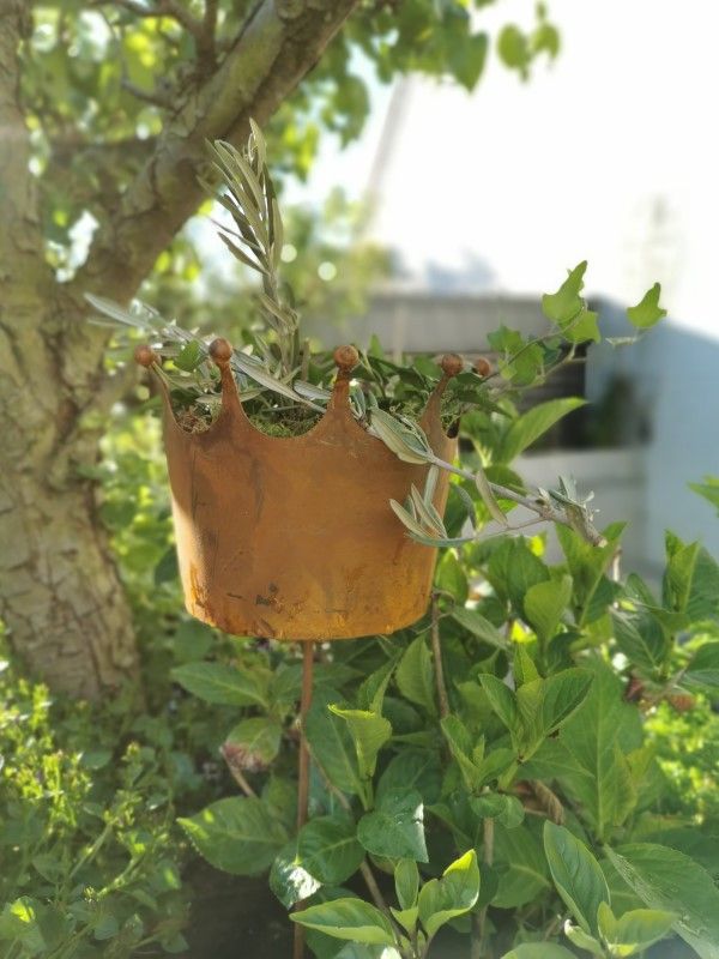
Query: i need the depth for the thin twig at pixel (364, 863)
Result: 90.2 cm
Query: Does the spot at pixel (11, 779) appear closer to the camera than the spot at pixel (410, 448) in this picture?
Result: no
Query: I want to know how far the crown-shaped metal pot at pixel (297, 519) is from the camera.
Result: 82.5 cm
